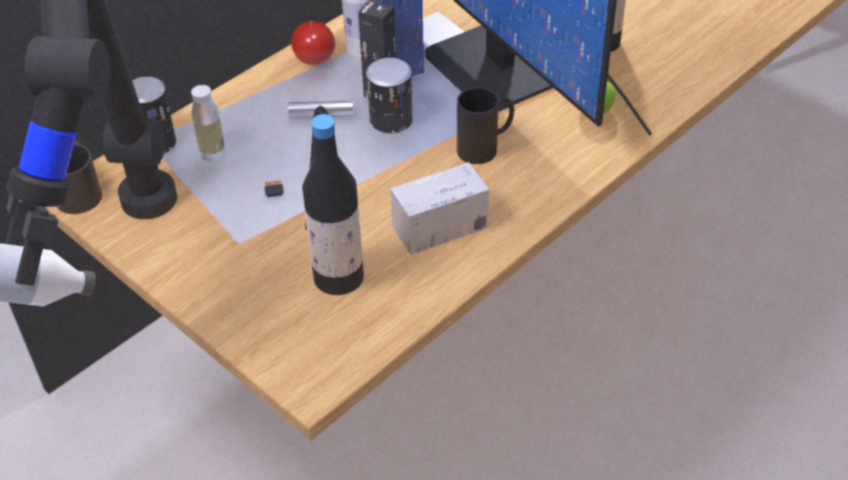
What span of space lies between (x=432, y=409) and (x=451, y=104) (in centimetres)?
78.3

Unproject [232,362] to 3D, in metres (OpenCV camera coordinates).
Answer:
(-0.269, 0.172, 1.635)

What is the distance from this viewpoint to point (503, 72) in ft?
6.791

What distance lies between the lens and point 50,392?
2569mm

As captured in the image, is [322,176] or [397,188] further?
[397,188]

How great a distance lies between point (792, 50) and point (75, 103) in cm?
256.8

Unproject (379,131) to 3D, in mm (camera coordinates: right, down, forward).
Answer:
(-75, -184, 1971)

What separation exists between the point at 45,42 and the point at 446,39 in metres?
0.958

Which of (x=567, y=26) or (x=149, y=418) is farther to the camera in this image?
(x=149, y=418)

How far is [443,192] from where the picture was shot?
1749 mm

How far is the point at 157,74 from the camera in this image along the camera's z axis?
2334 millimetres

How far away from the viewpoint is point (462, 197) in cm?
174.1

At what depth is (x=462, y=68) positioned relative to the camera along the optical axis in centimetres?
208.0

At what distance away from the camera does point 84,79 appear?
4.292 feet

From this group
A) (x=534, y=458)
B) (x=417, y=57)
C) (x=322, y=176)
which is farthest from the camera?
(x=534, y=458)

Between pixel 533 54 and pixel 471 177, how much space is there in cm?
29.5

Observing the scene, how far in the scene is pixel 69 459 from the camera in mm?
2450
